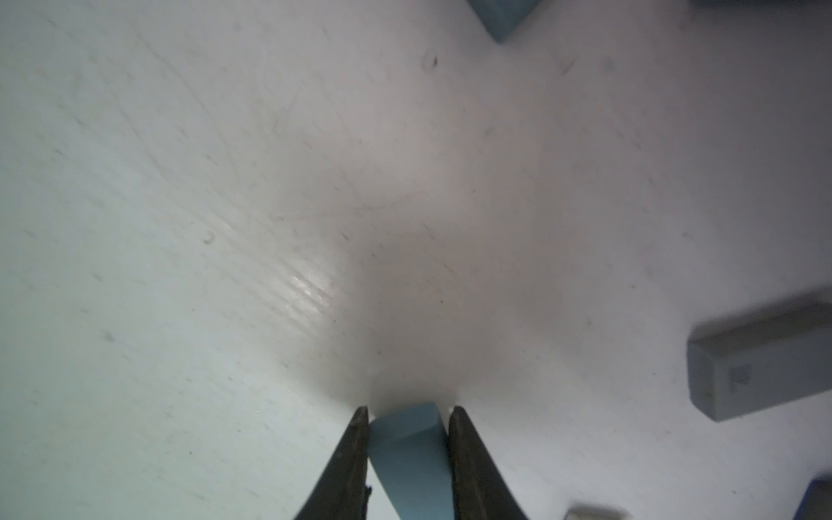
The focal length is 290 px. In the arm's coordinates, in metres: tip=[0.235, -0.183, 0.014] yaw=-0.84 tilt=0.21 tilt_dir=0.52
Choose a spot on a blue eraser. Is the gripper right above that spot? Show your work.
Blue eraser: at (408, 449)
Going straight down, the gripper lands at: (412, 421)
Error right in the image ~ -0.002 m
Error up in the image ~ -0.002 m
Image right, in the arm's axes = (cos(yaw), sin(yaw)) = (cos(-0.84), sin(-0.84)) = (0.667, -0.745)
Image up, in the arm's axes = (-sin(yaw), cos(yaw)) = (0.745, 0.667)
Move = error right * image right + error up * image up = -0.002 * (0.667, -0.745) + (-0.002) * (0.745, 0.667) = (-0.003, 0.000) m
Target = tip + move = (0.235, -0.183) + (-0.003, 0.000) = (0.232, -0.183) m
Distance to move = sqrt((-0.003)**2 + 0.000**2) = 0.003 m
Lined up (within 0.02 m)? 0.003 < 0.02, so yes
